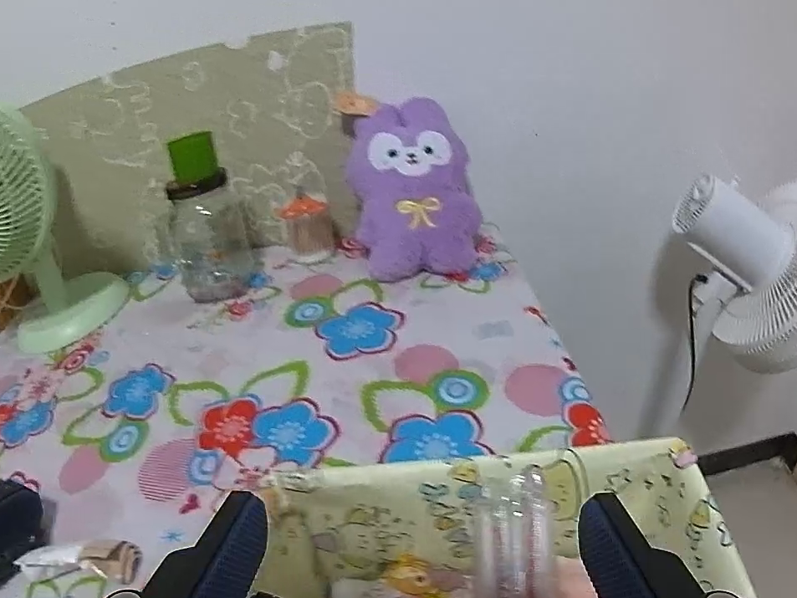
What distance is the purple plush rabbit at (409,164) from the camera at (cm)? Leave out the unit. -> 52
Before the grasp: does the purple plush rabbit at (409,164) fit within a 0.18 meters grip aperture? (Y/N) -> Y
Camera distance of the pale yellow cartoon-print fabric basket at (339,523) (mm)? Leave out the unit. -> 226
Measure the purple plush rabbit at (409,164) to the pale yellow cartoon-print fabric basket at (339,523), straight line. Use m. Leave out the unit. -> 0.41
